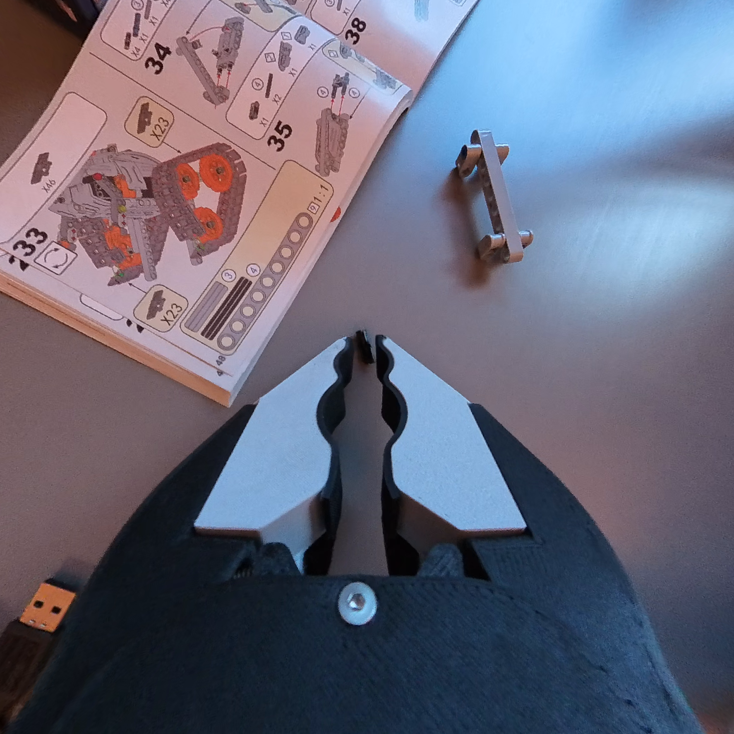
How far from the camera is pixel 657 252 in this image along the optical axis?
0.198m

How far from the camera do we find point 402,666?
0.043 meters

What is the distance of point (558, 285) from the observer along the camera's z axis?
0.182 meters

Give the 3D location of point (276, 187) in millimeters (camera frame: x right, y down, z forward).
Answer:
(-41, -82, 152)

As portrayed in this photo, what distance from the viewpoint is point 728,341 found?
19.7 cm

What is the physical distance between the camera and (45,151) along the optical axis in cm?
14.1

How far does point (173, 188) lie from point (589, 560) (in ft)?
0.624

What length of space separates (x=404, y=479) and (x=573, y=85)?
0.267 m

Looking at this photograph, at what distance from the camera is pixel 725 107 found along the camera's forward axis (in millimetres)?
229

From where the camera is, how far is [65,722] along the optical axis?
40 mm

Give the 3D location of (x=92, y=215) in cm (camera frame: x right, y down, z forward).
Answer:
(-11.6, -6.4, 14.2)

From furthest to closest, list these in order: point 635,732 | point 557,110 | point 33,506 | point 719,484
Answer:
point 557,110, point 719,484, point 33,506, point 635,732

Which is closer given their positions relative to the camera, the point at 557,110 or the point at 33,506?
the point at 33,506

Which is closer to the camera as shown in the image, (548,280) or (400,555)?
(400,555)

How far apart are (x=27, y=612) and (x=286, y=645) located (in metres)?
0.135

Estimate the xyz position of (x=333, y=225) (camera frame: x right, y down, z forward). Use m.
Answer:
(-0.016, -0.068, 0.161)

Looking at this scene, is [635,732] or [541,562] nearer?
[635,732]

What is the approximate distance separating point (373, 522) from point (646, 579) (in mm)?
141

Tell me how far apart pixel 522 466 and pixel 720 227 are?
255mm

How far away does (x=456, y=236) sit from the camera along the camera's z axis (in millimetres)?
175

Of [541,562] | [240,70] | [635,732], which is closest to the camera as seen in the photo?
[635,732]

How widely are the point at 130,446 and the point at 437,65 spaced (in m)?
0.249

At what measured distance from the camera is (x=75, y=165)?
0.143 m
